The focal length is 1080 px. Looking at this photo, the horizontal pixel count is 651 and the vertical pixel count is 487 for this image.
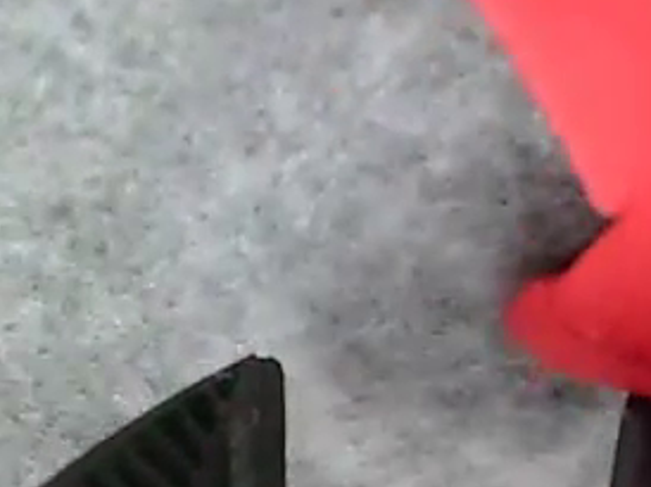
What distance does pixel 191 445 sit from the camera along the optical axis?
11.4 cm

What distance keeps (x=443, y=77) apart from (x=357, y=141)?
0.01 m

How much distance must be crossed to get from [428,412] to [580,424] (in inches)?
0.76

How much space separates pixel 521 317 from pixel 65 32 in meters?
0.06

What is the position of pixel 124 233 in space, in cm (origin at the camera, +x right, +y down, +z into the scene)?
(-2.4, -0.1, 12.8)

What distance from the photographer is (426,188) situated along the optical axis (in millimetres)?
122

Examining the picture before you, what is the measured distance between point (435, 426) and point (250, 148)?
0.149ft

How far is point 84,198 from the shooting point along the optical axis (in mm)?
126

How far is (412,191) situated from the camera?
0.401 ft

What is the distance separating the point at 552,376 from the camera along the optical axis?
0.450 feet

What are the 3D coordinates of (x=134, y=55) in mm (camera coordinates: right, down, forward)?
(-21, -20, 116)

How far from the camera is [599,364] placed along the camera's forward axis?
13.2 centimetres

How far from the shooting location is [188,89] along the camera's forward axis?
0.387 feet

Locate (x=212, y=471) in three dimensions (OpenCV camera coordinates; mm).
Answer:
(-12, 24, 114)

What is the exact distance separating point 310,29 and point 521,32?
22 millimetres

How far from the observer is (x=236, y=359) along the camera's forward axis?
0.14m

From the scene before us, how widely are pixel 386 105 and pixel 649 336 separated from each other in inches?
1.69

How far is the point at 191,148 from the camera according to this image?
0.12m
